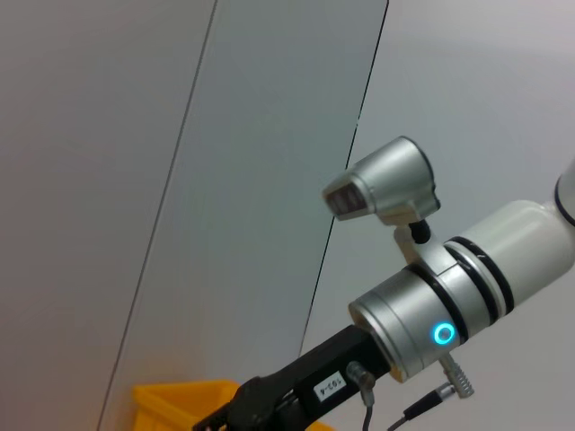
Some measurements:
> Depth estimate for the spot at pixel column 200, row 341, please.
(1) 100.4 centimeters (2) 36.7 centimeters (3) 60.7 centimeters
3
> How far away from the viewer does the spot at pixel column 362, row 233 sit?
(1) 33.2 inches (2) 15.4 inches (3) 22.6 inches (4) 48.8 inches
1
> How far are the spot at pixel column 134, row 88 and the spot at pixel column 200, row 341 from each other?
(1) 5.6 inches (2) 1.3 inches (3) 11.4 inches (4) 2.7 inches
3
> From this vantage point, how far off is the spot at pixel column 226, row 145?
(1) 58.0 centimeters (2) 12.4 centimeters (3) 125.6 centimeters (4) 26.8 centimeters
1
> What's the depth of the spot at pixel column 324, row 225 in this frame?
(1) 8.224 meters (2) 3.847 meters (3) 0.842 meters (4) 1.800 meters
3
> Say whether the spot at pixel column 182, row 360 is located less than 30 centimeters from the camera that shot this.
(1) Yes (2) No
2
